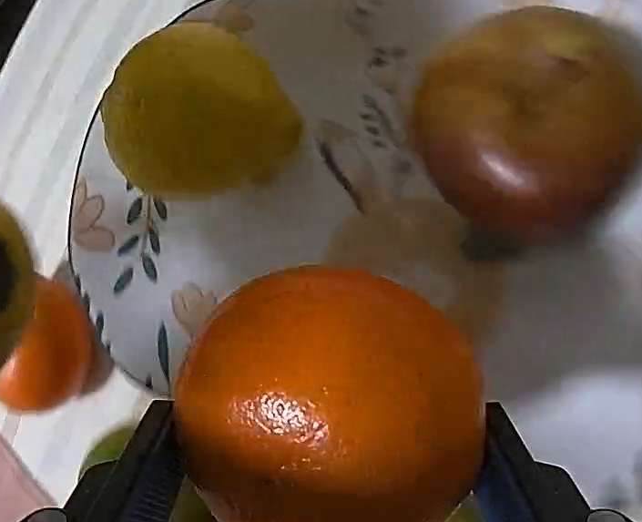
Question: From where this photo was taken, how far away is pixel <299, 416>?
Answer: It's 3.3 in away.

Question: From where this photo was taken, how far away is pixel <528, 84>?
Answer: It's 4.7 in away.

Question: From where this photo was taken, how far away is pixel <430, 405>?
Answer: It's 3.4 in away.

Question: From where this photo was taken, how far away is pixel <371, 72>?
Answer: It's 7.7 in away.

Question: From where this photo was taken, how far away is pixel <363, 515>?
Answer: It's 3.3 in away.

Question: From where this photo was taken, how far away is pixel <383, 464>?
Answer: It's 3.2 in away.

